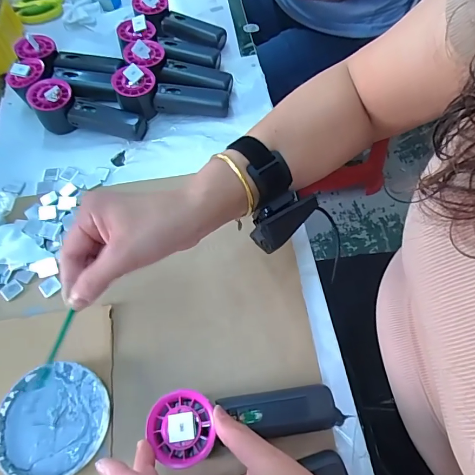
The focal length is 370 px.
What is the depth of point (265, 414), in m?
0.31
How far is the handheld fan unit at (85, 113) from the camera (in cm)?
51.8
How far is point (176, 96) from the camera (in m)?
0.50
